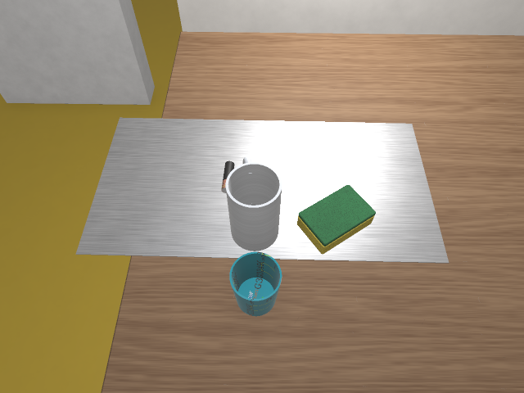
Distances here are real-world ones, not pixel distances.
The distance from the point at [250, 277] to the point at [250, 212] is 9.6 cm.
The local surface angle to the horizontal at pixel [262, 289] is 0 degrees.
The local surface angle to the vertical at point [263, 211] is 0 degrees.
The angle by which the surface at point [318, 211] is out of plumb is 90 degrees.
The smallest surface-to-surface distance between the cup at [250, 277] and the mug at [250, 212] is 3.3 cm.
